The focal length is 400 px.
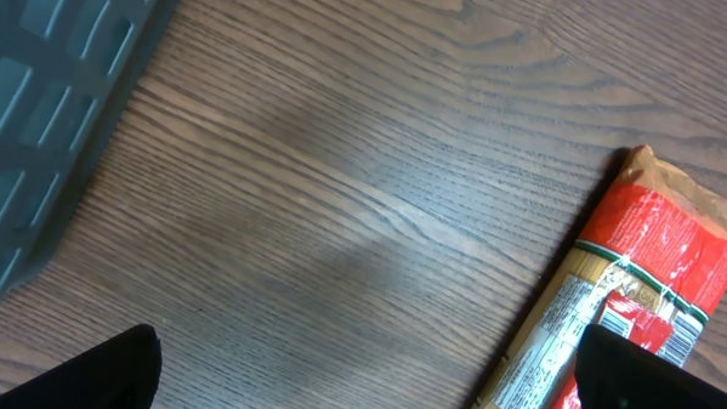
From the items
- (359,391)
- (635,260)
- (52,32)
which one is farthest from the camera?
(359,391)

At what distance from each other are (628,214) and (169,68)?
0.850ft

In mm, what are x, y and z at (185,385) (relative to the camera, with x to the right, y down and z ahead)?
(-99, 100, 216)

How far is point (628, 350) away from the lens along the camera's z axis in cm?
7.6

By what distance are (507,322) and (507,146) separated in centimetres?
10.3

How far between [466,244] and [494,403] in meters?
0.086

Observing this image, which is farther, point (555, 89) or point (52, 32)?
point (555, 89)

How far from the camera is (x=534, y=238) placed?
0.232m

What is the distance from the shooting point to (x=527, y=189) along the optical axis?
0.231 metres

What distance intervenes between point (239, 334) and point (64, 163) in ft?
0.392

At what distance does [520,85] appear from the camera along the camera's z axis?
23.2 cm

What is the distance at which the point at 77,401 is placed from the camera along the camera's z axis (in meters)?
0.068

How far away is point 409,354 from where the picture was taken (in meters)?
0.226

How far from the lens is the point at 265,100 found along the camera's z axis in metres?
0.220

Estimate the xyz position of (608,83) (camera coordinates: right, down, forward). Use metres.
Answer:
(0.147, -0.073, 0.236)

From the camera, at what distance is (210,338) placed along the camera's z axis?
21.7cm

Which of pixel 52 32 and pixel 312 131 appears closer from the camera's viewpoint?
pixel 52 32
